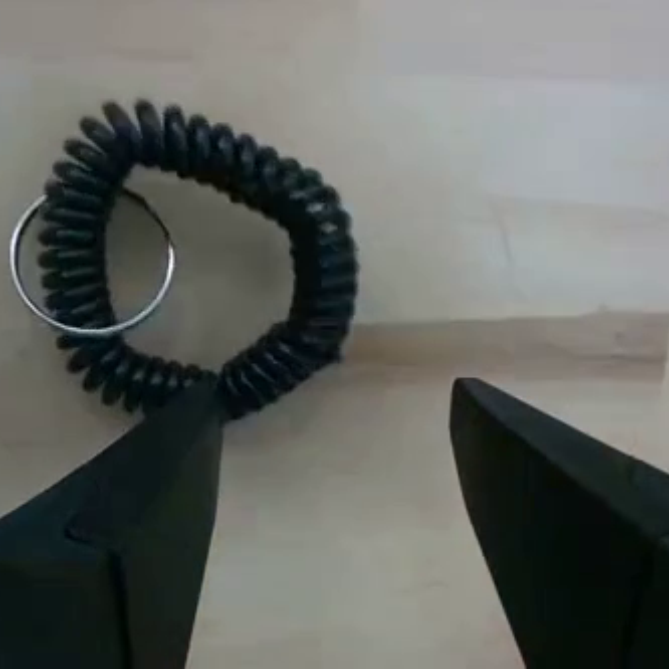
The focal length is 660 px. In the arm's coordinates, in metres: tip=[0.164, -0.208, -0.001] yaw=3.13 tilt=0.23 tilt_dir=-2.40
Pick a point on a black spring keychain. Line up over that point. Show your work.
Black spring keychain: at (199, 258)
Going straight down, the gripper lands at: (332, 388)
Error right in the image ≈ -0.024 m
Error up in the image ≈ 0.026 m
Image right, in the arm's axes = (cos(yaw), sin(yaw)) = (cos(3.13), sin(3.13)) = (-1.000, 0.012)
Image up, in the arm's axes = (-sin(yaw), cos(yaw)) = (-0.012, -1.000)
Move = error right × image right + error up × image up = -0.024 × (-1.000, 0.012) + 0.026 × (-0.012, -1.000) = (0.024, -0.026) m
Goal = tip + move = (0.164, -0.208) + (0.024, -0.026) = (0.188, -0.234) m
Length of the move = √(0.024² + (-0.026)²) = 0.035 m
Lined up before the move (within 0.02 m)? 0.035 ≥ 0.02, so no
